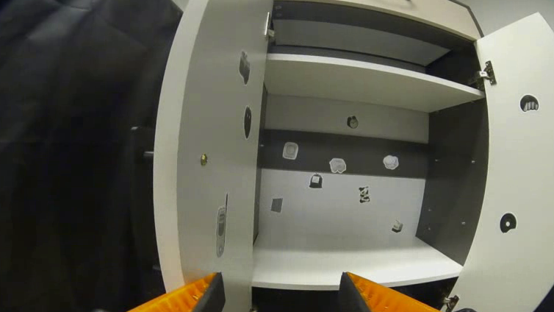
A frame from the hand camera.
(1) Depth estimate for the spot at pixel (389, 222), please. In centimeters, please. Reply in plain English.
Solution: The range from the camera to the spot at pixel (389, 222) is 63.6 centimeters.
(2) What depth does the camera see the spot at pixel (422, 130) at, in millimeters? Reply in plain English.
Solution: From the viewpoint of this photo, the spot at pixel (422, 130) is 631 millimeters away.
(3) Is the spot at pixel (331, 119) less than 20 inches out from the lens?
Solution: no
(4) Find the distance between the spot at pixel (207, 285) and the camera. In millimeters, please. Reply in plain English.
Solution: The spot at pixel (207, 285) appears at a camera distance of 120 millimeters.
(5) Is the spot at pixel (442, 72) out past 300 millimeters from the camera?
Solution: yes
